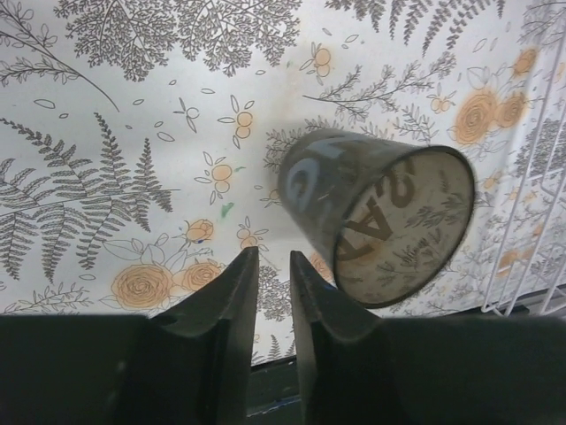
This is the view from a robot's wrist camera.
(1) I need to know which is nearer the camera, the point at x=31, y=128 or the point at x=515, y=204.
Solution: The point at x=31, y=128
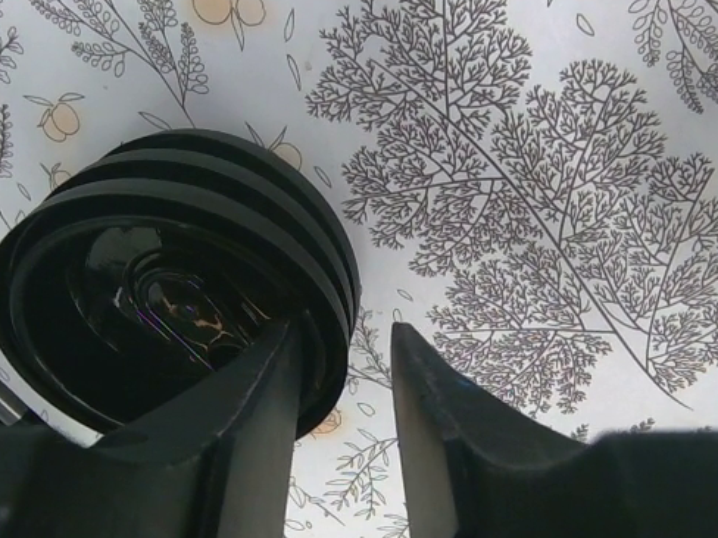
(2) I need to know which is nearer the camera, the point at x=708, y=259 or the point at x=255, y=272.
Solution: The point at x=255, y=272
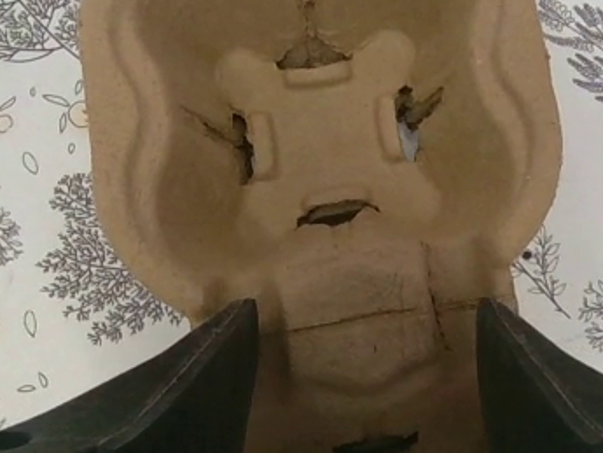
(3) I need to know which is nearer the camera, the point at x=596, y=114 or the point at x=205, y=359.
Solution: The point at x=205, y=359
